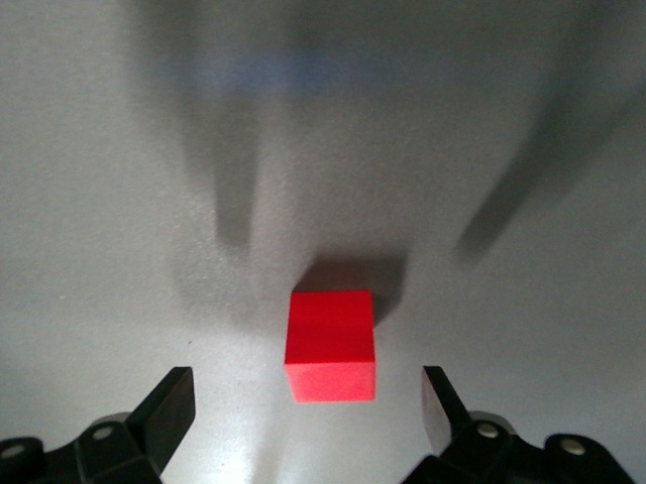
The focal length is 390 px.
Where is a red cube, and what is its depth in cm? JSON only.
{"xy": [330, 363], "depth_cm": 14.4}
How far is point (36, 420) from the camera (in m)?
0.28
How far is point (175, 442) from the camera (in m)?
0.13
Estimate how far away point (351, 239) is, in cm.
14.6
